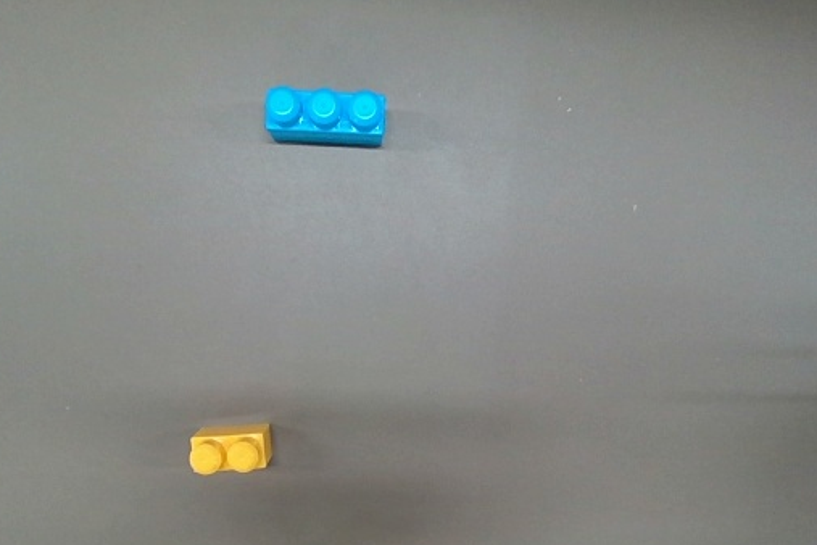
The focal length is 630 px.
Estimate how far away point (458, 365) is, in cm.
56.2
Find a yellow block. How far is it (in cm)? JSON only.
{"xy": [242, 449], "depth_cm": 52.4}
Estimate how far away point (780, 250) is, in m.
0.551
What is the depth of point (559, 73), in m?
0.527
